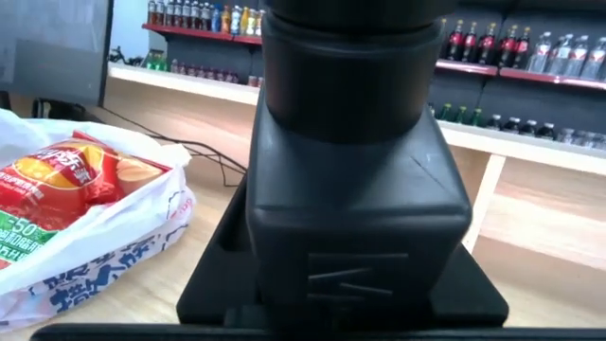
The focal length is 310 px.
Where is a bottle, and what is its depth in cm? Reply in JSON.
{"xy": [521, 60], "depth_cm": 150.1}
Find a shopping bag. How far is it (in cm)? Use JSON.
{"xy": [123, 232], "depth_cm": 28.4}
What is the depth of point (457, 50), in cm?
160.1
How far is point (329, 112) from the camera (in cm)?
5.6
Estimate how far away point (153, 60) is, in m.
1.82
